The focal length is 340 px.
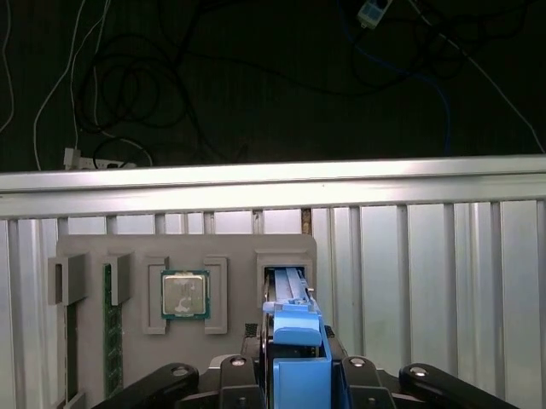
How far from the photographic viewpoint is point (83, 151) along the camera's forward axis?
1.11 m

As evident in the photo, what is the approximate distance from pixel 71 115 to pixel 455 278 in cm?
122.1

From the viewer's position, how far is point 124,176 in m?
0.28

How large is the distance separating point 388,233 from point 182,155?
941 mm

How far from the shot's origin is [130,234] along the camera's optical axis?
0.882 feet

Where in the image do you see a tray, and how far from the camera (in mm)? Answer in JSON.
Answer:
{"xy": [184, 251], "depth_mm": 266}

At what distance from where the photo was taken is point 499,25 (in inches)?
44.68

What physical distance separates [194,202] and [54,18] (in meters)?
1.23

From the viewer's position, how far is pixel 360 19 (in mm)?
1113

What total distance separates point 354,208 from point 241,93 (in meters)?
0.93

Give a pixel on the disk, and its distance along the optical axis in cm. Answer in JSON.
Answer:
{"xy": [297, 327], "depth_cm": 12.5}

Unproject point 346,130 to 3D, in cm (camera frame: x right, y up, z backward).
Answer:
(24.7, 26.3, -113.1)

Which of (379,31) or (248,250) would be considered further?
(379,31)

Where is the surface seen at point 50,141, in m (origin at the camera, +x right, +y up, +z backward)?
(-0.736, 0.223, -1.105)

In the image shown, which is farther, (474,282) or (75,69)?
(75,69)

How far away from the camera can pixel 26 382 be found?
27.6cm

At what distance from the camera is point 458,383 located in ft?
0.33

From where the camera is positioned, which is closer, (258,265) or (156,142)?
(258,265)

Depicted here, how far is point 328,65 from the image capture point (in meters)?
1.12
